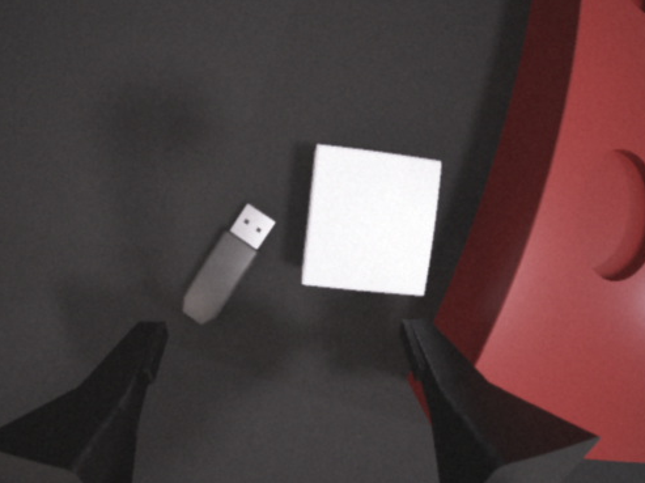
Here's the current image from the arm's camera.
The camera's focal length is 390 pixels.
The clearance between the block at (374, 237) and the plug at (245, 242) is 1.2 centimetres.
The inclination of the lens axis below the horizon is 82°.
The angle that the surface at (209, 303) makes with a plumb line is 90°.
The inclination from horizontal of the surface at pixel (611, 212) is 0°.
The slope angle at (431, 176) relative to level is 1°.
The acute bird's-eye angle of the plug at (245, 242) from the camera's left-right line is 55°.
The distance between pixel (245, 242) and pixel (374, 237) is 4.6 centimetres.
